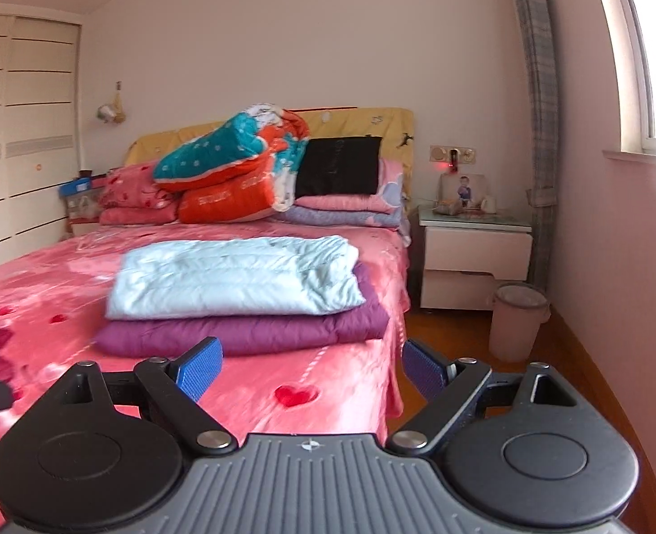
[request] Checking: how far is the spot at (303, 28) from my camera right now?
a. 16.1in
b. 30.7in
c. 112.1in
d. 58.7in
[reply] d. 58.7in
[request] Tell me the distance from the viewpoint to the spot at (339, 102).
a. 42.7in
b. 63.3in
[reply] b. 63.3in
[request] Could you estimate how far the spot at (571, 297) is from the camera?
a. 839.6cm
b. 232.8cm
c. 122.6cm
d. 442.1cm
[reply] c. 122.6cm
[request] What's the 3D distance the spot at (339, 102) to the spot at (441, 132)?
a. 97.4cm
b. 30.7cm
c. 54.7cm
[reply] c. 54.7cm
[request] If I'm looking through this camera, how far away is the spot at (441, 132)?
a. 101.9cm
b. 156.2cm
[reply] b. 156.2cm
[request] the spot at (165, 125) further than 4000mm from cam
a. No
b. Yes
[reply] a. No
